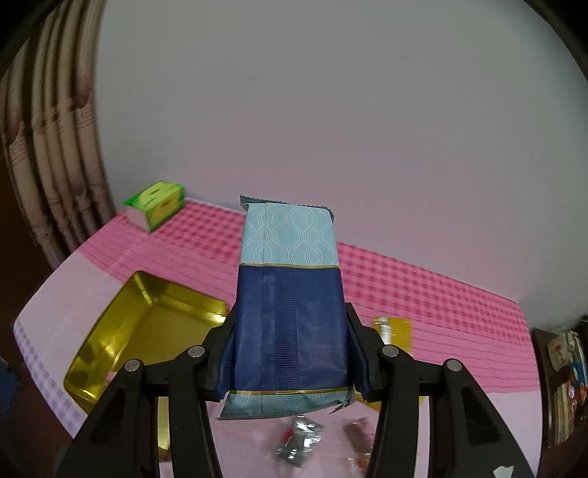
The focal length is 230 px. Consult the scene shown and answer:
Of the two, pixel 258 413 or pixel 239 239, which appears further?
pixel 239 239

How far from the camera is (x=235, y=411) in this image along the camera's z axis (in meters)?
0.070

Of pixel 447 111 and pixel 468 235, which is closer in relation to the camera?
pixel 447 111

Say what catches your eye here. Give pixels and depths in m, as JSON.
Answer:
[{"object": "blue snack packet", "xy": [290, 313], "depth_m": 0.098}]

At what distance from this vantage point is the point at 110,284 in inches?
12.64

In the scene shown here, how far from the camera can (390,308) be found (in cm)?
37.8

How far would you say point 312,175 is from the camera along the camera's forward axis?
43.7cm

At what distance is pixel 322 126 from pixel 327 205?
16.5cm

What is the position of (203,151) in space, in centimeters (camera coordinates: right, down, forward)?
(-21.3, -23.3, 47.3)

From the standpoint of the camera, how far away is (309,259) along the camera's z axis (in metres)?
0.116

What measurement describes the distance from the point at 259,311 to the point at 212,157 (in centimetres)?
48.5

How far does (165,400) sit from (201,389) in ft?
0.813

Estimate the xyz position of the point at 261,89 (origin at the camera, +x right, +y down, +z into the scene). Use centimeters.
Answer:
(-6.0, -30.7, 35.2)

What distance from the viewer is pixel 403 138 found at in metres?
0.335

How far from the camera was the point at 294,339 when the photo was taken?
0.296 ft

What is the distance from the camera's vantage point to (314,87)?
1.075ft

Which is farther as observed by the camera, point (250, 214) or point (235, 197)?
point (235, 197)

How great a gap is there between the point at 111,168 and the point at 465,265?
3.847ft
